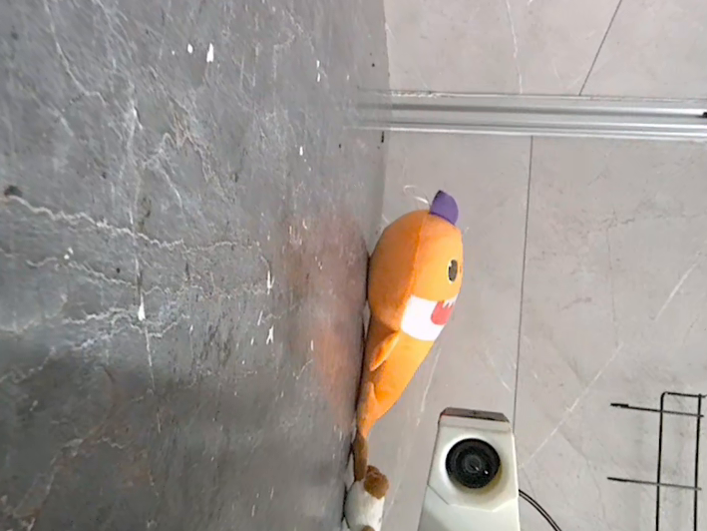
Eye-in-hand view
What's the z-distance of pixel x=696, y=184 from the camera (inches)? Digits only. 33.3
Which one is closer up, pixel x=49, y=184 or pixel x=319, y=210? pixel x=49, y=184
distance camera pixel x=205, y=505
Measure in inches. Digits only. 8.6
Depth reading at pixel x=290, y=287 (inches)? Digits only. 13.0
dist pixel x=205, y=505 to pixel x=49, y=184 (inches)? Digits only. 5.4
